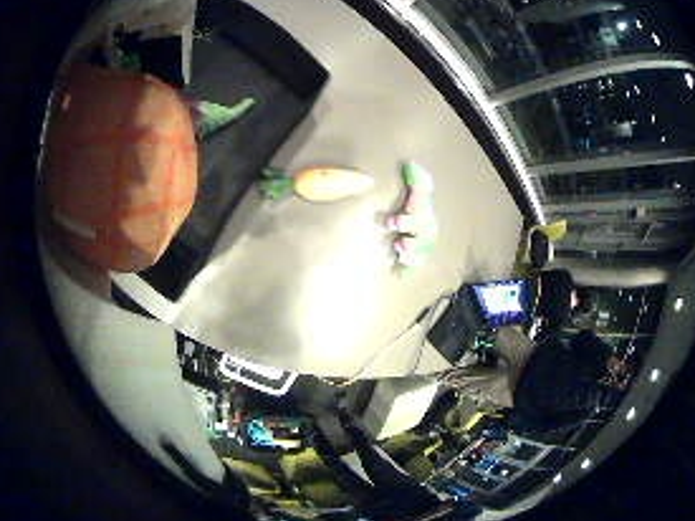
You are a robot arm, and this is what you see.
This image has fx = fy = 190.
(1) Find the laptop and give the pixel. Answer "N/A" if you can't see it.
Solution: (x=494, y=302)
(2) At what distance from the camera does the container at (x=241, y=82) appear? [inches]
Answer "N/A" if you can't see it.
Solution: The picture puts the container at (x=241, y=82) at a depth of 9.5 in.
(3) Any pale table in view? (yes/no)
Solution: Yes.
(4) Do you see a carrot toy anywhere? (yes/no)
Solution: Yes.
